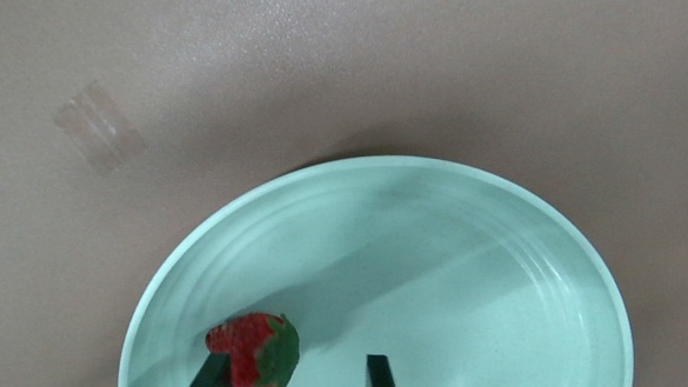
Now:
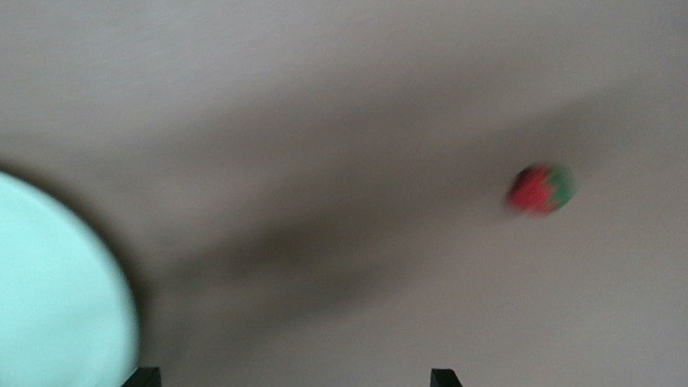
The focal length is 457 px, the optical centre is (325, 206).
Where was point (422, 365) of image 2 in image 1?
out of view
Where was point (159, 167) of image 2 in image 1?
[635, 132]
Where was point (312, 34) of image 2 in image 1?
out of view
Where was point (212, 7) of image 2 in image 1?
out of view
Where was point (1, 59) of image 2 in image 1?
[435, 2]
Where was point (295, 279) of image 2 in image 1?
out of view
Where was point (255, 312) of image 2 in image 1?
out of view
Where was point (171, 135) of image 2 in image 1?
[656, 81]
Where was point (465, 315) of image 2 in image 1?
out of view
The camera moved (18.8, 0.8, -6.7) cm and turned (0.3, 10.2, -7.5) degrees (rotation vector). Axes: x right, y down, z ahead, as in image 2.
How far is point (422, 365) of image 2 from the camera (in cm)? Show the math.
Match in image 1: out of view, so can't triangulate
Depth by eye ≈ 33.6 cm
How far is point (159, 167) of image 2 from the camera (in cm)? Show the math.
Match in image 1: (635, 132)
Lens distortion: small
Corrected for the turn = (635, 132) rotated by (-0.3, -10.2, 7.5) degrees = (534, 174)
Parallax in x = 534 − 159 = 375 px
Pixels from centre = 534 − 325 = 209 px
Depth = (focal length × move right − pixels from centre × move ahead) / parallax = (457 × 18.8 − 209 × (-6.7)) / 375 = (8591.6 − (-1400.3)) / 375 = 9991.9 / 375 = 26.6 cm
